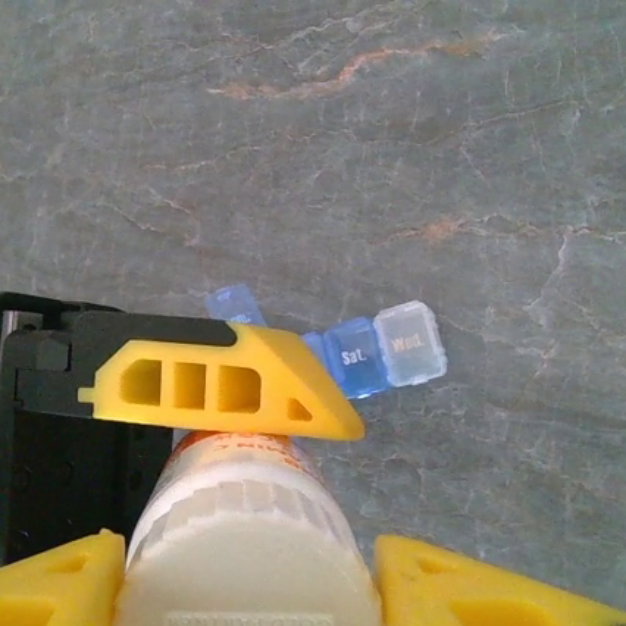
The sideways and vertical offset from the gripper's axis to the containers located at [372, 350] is 6 cm right and 6 cm down.
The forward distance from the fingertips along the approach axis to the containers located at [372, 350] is 20 cm.
